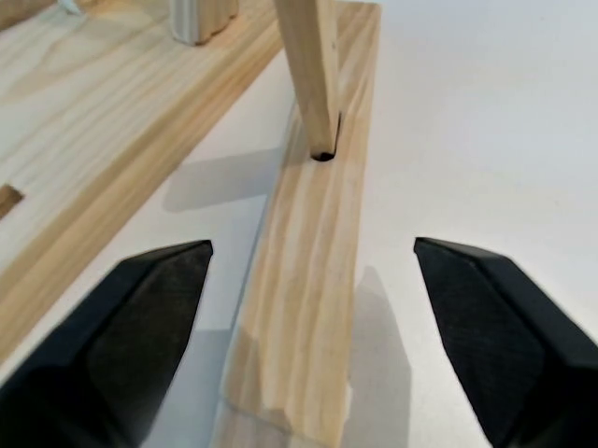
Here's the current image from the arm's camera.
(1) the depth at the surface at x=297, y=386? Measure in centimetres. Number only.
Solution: 7.2
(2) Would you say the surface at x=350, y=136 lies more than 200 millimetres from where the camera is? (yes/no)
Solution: no
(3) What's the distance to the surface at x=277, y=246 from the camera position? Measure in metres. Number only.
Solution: 0.094
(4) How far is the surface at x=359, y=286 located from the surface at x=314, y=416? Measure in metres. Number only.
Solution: 0.060
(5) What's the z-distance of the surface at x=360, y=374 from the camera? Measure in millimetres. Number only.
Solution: 105
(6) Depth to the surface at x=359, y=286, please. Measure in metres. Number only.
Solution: 0.120
